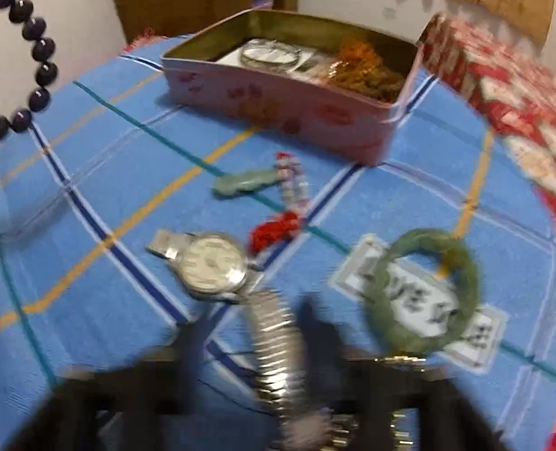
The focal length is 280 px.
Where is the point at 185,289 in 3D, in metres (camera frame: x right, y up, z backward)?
(-0.042, -0.029, -0.121)

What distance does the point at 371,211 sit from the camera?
0.145 m

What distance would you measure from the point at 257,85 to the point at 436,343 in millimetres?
174

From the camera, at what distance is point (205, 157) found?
0.558 ft

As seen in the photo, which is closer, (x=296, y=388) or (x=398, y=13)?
(x=296, y=388)

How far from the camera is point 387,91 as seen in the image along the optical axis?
17.7 cm

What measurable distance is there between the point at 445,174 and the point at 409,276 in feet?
0.272

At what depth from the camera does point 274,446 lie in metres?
0.083

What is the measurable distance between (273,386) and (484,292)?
11.5 cm

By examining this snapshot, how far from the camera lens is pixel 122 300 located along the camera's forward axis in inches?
4.53

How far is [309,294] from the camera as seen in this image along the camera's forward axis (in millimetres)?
121

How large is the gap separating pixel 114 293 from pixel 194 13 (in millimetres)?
1180

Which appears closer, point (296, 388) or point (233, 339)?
point (296, 388)

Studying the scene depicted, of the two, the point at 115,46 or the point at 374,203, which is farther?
the point at 115,46

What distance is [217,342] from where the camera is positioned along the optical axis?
0.353 feet

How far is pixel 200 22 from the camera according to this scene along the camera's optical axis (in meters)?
0.879

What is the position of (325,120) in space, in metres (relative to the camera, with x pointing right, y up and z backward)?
(0.029, 0.063, -0.159)

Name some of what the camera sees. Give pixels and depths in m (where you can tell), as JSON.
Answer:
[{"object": "green jade bangle", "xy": [427, 289]}, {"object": "silver wristwatch", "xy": [211, 266], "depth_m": 0.125}, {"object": "pale green pendant", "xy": [243, 185], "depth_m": 0.152}]
